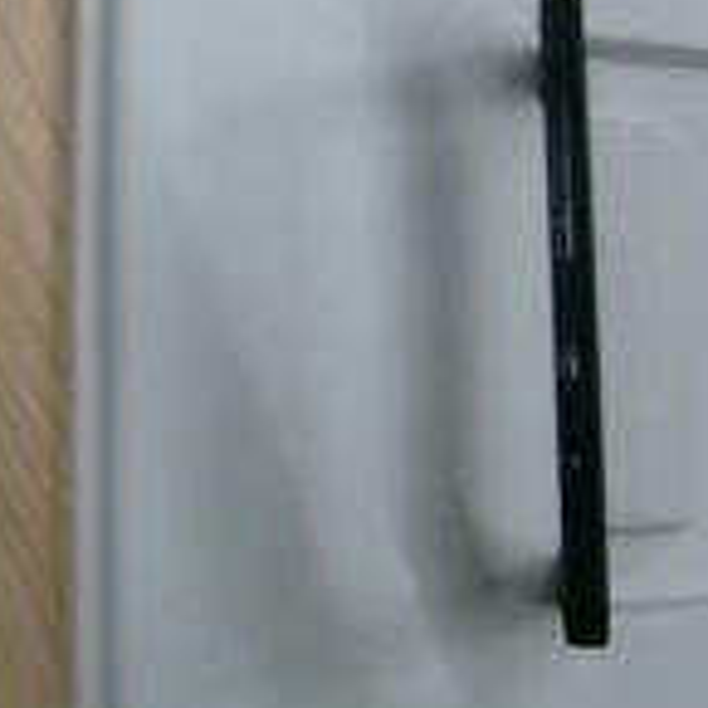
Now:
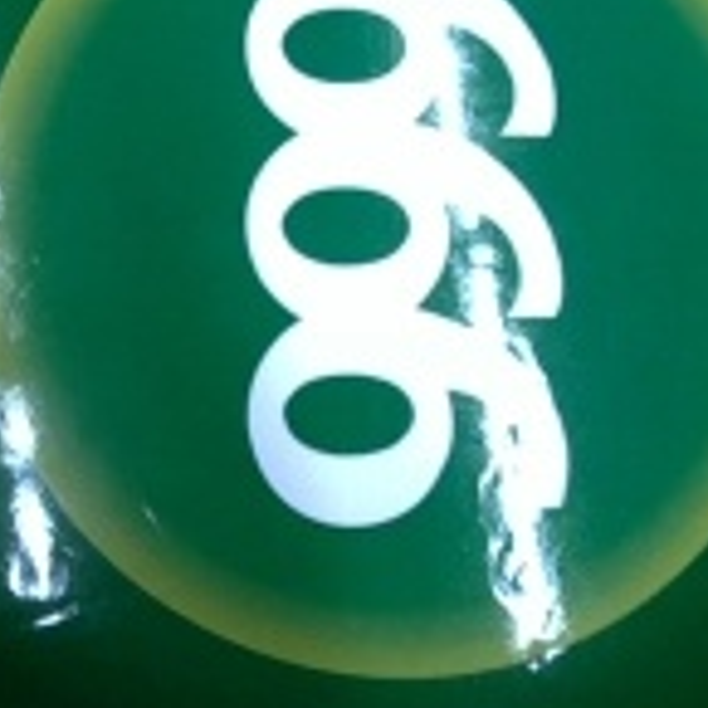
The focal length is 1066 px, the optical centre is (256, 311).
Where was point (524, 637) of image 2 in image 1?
out of view
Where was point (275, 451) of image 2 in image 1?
out of view
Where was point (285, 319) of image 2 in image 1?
out of view
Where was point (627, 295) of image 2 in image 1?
out of view
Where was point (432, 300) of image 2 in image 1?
out of view
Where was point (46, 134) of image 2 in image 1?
out of view
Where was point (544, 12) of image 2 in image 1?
out of view
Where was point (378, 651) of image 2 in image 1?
out of view
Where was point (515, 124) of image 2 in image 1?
out of view
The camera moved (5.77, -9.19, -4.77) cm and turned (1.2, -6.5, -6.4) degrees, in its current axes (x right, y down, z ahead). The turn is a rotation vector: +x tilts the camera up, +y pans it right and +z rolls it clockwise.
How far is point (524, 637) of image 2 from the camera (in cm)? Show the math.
Match in image 1: out of view, so can't triangulate
Depth ≈ 7.3 cm
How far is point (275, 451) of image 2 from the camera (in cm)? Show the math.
Match in image 1: out of view, so can't triangulate
Depth ≈ 7.3 cm
